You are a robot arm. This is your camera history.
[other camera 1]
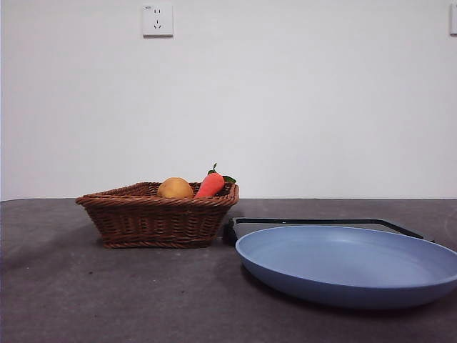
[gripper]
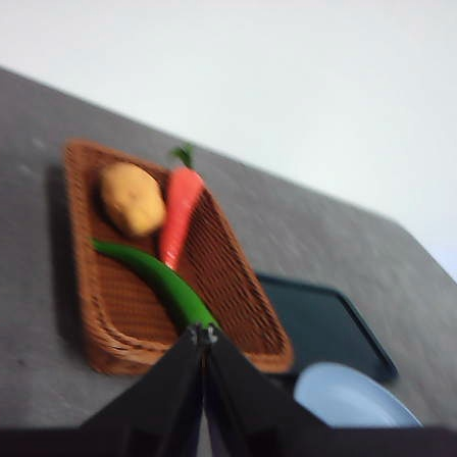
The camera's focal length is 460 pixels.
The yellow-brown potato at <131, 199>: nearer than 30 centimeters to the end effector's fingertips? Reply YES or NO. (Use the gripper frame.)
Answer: NO
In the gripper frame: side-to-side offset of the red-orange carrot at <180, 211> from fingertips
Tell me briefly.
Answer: My estimate is 2.6 centimeters to the left.
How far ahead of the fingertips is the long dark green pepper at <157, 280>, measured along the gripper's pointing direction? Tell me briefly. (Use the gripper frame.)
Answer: Close to 29.0 centimeters.
